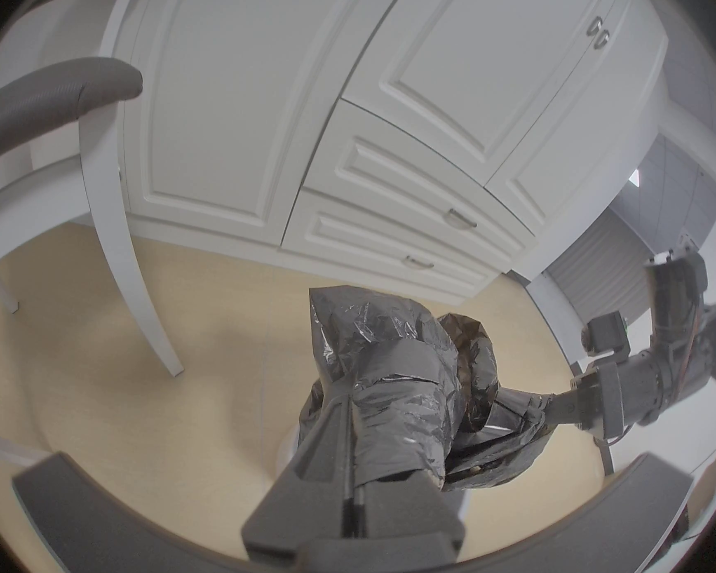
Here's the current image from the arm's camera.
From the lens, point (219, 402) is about 12.4 in away.
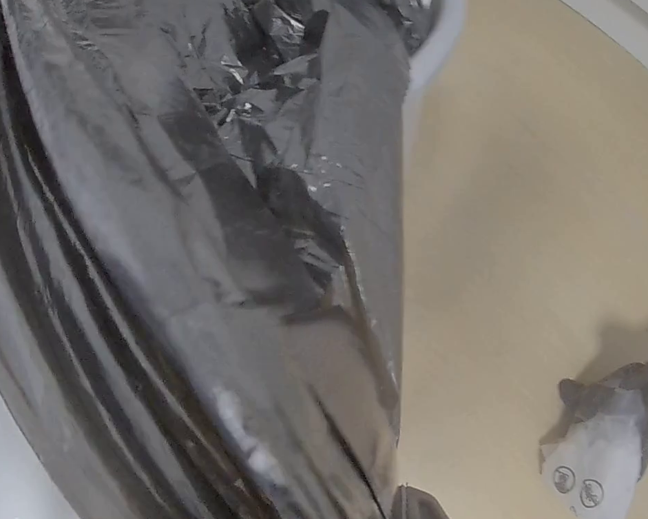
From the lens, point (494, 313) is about 12.7 in away.
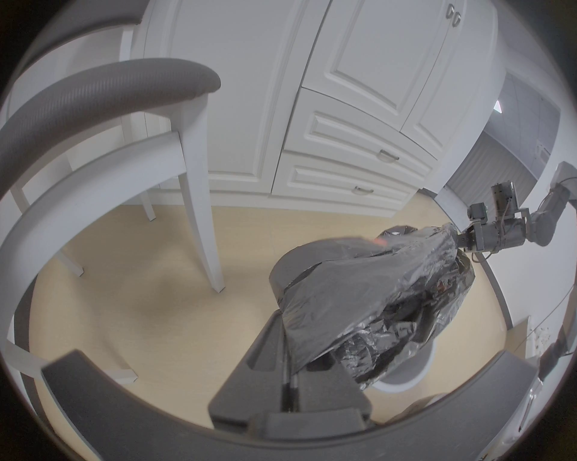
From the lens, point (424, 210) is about 48.4 in away.
